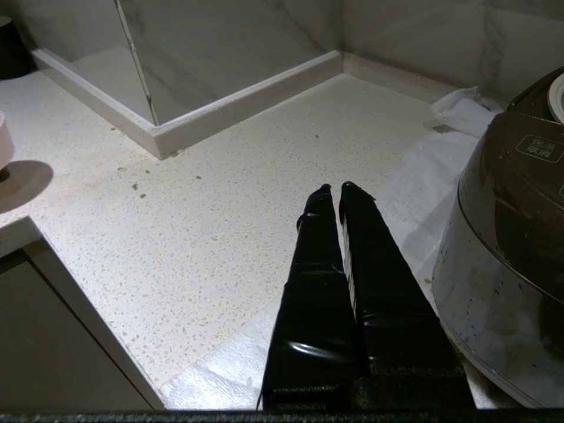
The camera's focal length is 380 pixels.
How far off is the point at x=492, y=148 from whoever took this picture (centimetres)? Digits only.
21.1
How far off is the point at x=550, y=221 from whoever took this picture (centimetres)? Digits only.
17.0
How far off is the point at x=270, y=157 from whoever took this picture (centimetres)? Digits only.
55.9
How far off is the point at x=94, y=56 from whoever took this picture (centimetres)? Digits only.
59.1
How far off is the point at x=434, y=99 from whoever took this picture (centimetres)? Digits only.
63.6
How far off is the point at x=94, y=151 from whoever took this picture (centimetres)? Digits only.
59.8
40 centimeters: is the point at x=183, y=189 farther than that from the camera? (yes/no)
yes
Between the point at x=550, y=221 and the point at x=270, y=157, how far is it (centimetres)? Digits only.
42.3
